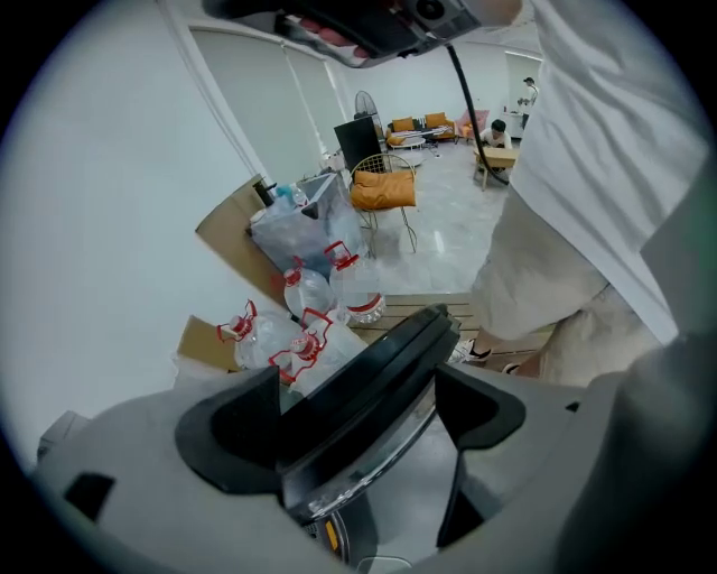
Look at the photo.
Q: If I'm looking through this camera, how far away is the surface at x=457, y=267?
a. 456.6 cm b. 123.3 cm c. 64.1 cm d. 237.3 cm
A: b.
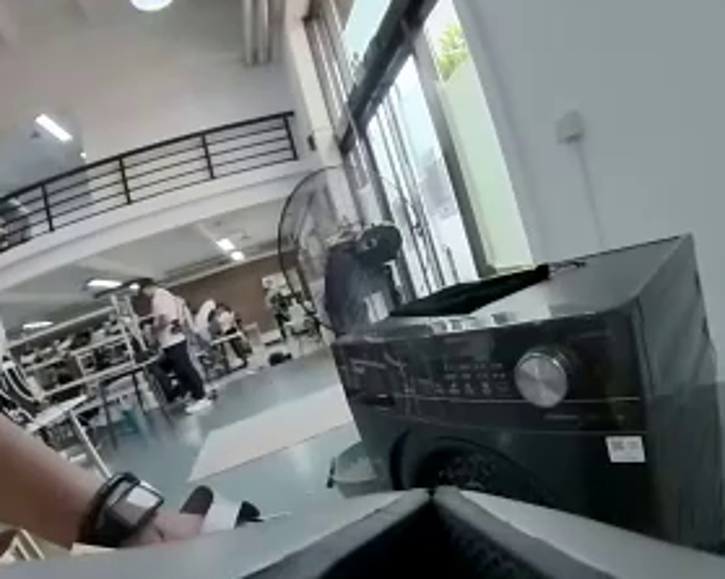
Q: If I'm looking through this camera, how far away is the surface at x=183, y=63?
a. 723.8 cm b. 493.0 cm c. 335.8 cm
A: b.
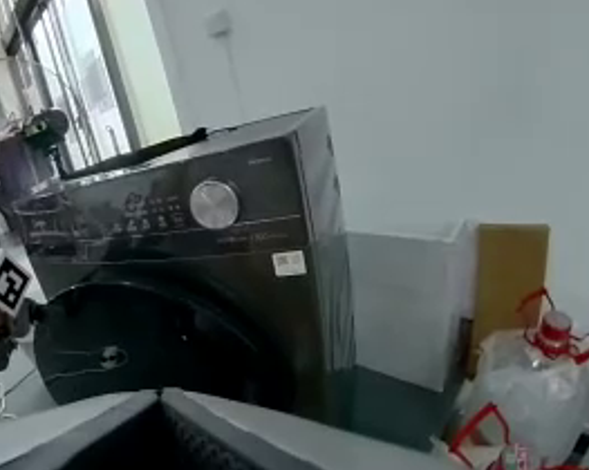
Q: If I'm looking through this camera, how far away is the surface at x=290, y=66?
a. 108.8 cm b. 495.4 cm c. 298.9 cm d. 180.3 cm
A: a.
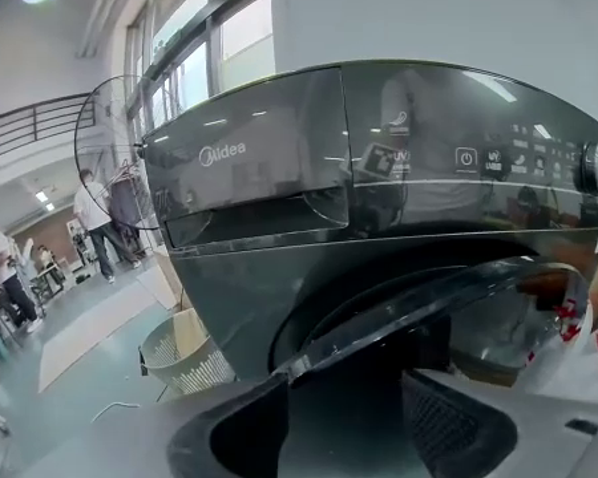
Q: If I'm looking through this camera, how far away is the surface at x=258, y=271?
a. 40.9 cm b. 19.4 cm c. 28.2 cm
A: b.
